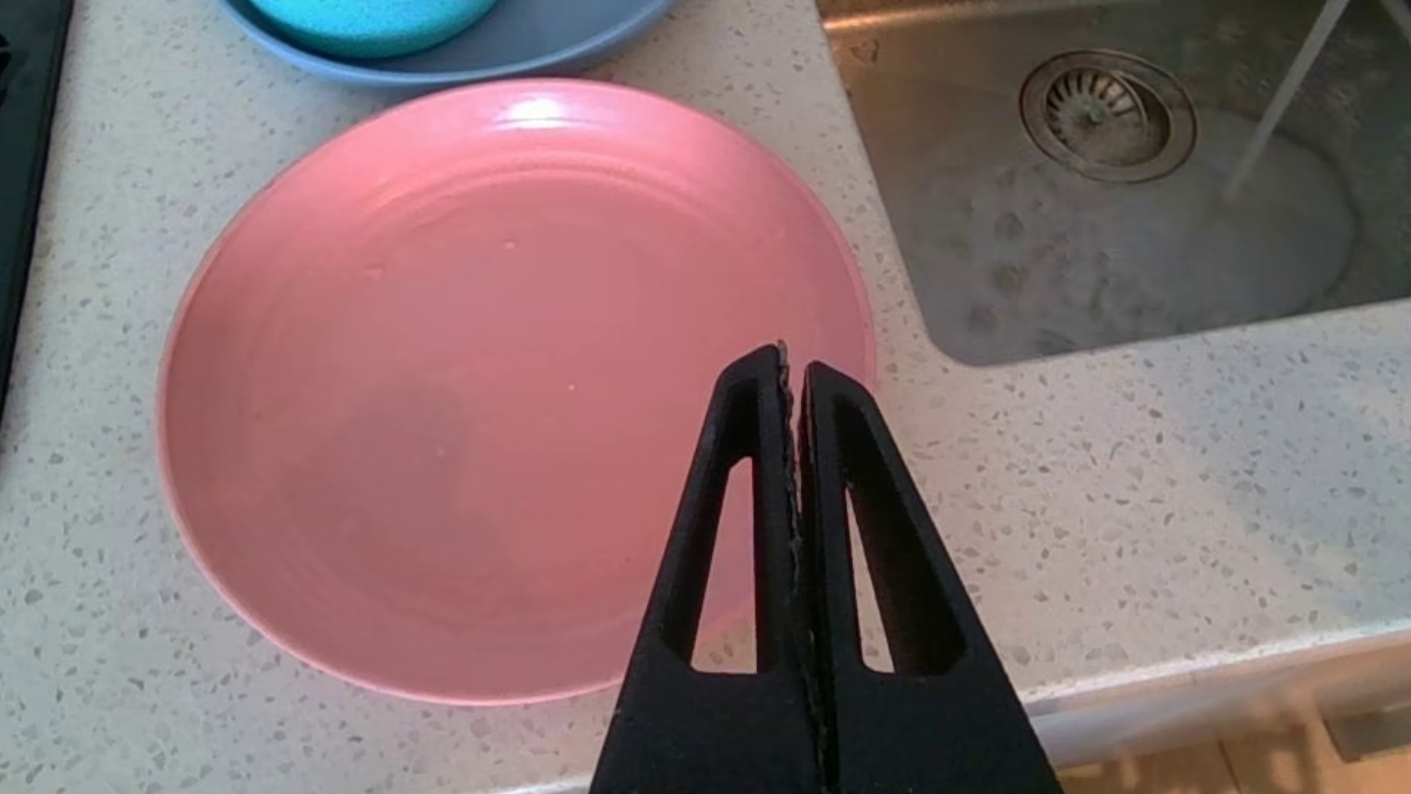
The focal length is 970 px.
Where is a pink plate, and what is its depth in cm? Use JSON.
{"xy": [486, 291], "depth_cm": 31.3}
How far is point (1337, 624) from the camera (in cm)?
27.2
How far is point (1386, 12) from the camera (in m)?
0.695
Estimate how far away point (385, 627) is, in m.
0.257
